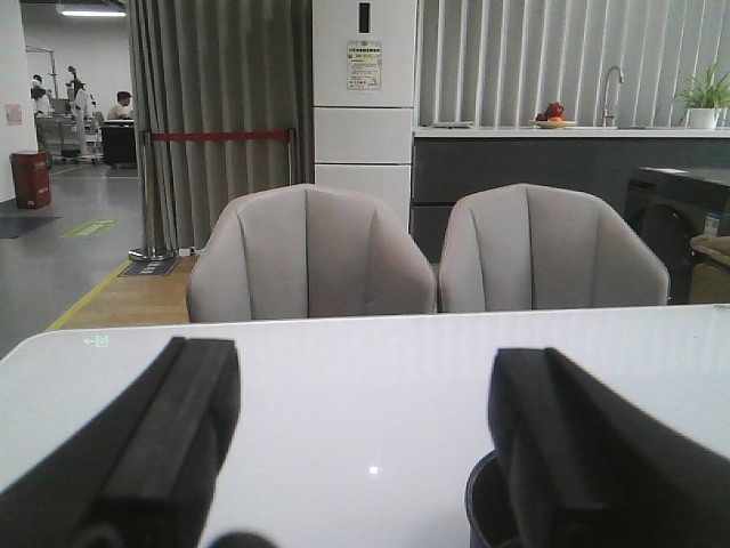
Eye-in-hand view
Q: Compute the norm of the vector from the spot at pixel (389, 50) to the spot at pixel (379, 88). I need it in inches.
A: About 8 inches
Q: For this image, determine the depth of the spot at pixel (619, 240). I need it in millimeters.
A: About 1181 millimeters
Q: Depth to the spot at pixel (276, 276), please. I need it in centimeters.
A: About 115 centimeters
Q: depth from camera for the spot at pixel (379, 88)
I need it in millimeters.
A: About 3020 millimeters
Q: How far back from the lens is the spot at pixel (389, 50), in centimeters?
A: About 298 centimeters
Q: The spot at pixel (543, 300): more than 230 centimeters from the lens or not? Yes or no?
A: No
